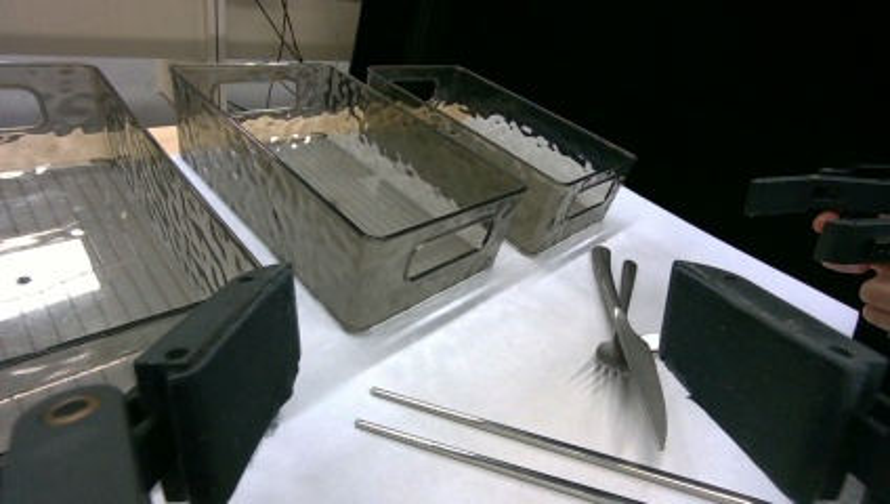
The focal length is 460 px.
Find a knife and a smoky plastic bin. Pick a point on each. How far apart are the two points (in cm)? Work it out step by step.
Knife: at (639, 353), depth ≈ 31.5 cm
Smoky plastic bin: at (372, 202), depth ≈ 41.3 cm
Gap across the image ≈ 23.1 cm
Depth gap = 41.3 − 31.5 = 9.8 cm
Straight-line distance = √(gap across the image² + depth gap²) = √(23.1² + 9.8²) = 25.1 cm
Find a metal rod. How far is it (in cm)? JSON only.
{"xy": [634, 469], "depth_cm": 25.7}
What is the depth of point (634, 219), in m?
0.525
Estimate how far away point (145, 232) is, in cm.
30.7
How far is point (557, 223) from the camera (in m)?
0.403
